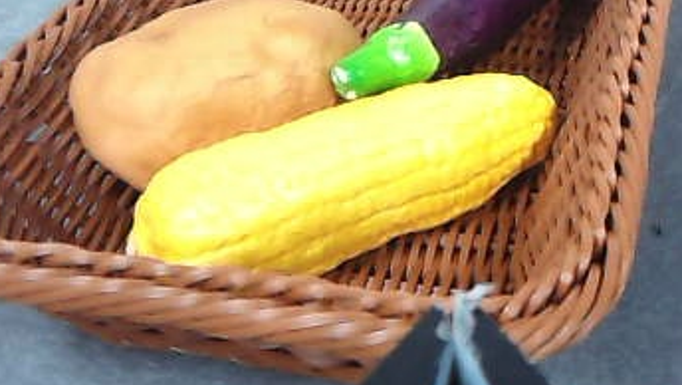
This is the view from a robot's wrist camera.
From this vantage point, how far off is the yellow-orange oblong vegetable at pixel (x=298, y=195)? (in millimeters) Estimated at 236 millimeters.
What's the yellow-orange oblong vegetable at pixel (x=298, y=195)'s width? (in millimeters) Approximately 41 millimeters.
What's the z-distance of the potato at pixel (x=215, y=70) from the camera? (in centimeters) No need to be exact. Estimated at 25 centimeters.
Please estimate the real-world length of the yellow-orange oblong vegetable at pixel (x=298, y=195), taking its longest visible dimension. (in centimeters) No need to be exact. 13 centimeters, roughly.
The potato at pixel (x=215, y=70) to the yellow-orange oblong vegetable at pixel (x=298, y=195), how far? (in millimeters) I'd say 47 millimeters.
